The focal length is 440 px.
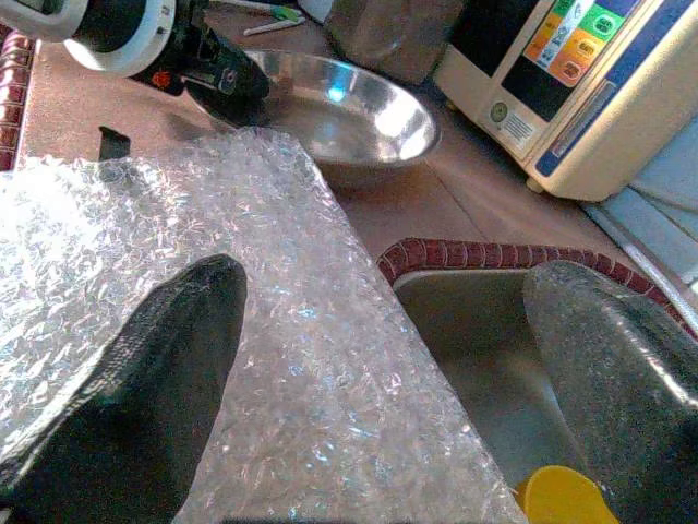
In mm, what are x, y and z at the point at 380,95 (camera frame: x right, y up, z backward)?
(26, 128, -350)

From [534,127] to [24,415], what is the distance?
40.9 cm

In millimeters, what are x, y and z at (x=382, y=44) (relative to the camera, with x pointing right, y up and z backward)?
(35, 217, -448)

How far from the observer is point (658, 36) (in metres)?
0.317

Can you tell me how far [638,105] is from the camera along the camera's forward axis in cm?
34.3

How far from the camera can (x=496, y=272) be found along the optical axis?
324 millimetres

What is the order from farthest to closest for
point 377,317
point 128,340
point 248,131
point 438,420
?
1. point 248,131
2. point 377,317
3. point 438,420
4. point 128,340

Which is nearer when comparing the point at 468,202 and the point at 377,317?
the point at 377,317

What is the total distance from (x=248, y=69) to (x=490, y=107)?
0.874 ft

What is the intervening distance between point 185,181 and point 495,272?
0.228 m

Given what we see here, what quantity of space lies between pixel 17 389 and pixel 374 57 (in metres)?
0.437

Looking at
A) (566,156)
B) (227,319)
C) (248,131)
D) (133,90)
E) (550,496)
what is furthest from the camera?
(566,156)

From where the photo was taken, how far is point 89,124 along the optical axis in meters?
0.229

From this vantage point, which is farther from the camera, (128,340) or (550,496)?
(550,496)

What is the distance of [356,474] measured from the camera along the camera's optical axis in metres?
0.118

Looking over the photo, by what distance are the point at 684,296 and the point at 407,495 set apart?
415mm

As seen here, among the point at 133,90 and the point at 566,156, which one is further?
the point at 566,156

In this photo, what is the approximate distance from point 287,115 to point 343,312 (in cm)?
21.2

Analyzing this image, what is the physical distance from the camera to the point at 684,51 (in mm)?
318

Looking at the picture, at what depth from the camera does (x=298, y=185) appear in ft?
0.663

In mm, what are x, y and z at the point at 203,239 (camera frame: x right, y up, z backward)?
(-54, 6, -163)

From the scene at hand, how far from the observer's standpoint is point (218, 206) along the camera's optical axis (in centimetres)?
18.0

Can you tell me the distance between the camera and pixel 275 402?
0.126 meters
